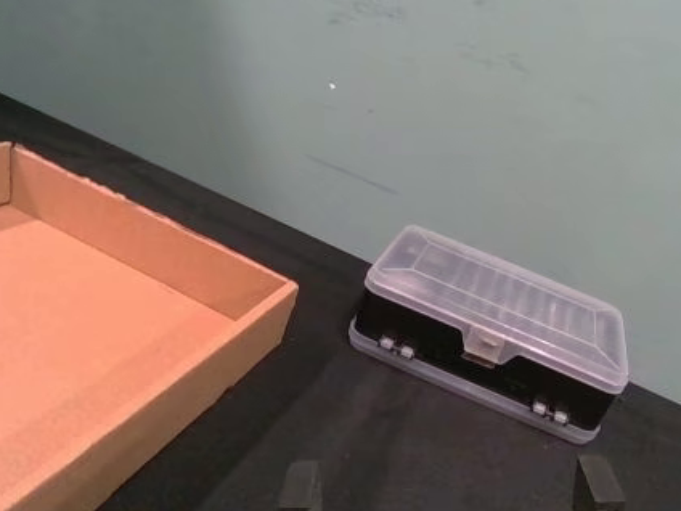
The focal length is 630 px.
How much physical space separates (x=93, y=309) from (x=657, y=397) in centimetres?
35.7

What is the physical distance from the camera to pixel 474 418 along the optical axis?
344 mm

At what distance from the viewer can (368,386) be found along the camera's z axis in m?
0.344

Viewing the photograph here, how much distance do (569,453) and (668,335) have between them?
38.2 cm

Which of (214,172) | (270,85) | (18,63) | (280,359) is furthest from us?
(18,63)

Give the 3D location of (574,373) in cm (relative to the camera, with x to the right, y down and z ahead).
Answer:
(12.7, 6.4, 33.4)

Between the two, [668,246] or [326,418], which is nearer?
[326,418]

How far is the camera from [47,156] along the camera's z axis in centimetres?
47.3

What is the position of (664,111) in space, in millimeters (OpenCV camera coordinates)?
(310, -138, 579)

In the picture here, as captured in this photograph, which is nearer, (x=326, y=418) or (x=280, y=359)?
(x=326, y=418)

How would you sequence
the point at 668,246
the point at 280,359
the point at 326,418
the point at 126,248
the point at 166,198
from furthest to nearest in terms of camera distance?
the point at 668,246 > the point at 166,198 > the point at 126,248 > the point at 280,359 > the point at 326,418

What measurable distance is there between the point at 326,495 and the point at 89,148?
34.4 centimetres

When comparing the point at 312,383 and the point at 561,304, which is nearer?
the point at 312,383

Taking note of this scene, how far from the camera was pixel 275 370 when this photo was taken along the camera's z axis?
336 mm

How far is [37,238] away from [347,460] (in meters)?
0.223

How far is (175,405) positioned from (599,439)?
0.797 ft

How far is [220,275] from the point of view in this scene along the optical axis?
35.8 centimetres

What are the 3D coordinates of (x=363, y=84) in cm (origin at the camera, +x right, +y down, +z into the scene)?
(2.6, -18.9, 70.1)

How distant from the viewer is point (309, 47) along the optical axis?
715 mm

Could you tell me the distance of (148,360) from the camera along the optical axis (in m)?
0.317

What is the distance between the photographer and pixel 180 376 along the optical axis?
0.255 metres

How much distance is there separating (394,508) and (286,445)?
0.056 m

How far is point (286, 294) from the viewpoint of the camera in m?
0.329
